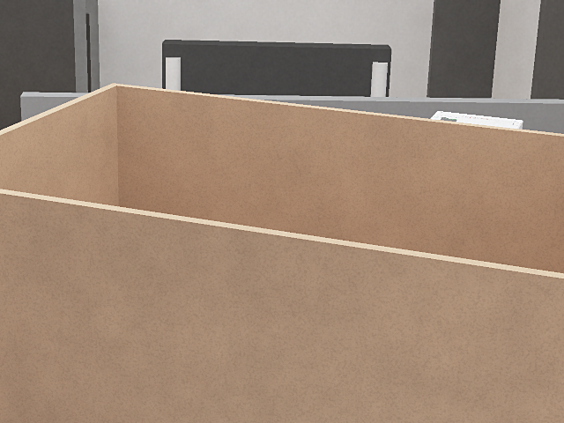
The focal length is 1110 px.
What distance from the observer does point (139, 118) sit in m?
0.834

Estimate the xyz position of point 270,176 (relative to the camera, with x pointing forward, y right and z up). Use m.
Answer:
(0.813, -0.009, 0.025)

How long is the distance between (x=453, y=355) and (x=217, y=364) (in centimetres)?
12.4

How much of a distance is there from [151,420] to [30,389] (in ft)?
0.243

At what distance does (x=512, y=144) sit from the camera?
2.446ft

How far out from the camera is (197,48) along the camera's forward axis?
6.643 ft

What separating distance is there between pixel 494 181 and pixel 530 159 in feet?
0.095

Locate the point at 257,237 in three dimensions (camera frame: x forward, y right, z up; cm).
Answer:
(54.3, -1.2, -1.3)

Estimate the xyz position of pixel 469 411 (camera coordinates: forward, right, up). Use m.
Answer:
(0.533, 0.090, -0.096)

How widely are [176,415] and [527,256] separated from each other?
0.295 m

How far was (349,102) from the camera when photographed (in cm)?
120.0

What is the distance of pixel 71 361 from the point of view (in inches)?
23.77

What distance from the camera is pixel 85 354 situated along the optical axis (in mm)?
599

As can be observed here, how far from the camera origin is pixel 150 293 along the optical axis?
22.58 inches

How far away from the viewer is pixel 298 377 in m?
0.559

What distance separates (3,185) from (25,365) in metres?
0.139

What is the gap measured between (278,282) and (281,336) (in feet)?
0.094

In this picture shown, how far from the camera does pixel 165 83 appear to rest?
2044mm
